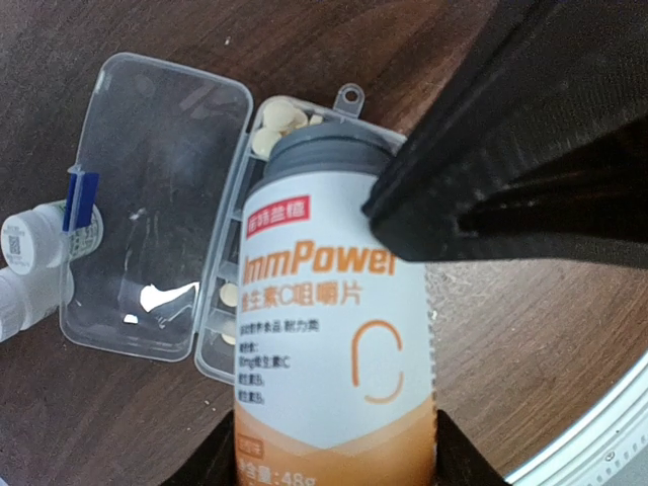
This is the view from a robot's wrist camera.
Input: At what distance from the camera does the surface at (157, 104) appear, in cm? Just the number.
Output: 13.4
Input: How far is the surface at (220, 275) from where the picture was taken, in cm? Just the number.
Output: 14.7
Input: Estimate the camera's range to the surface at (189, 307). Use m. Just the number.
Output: 0.157
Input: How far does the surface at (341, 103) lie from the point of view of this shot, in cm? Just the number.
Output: 12.6
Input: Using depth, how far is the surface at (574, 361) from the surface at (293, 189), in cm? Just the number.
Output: 20.3
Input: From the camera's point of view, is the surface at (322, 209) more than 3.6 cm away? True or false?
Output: true
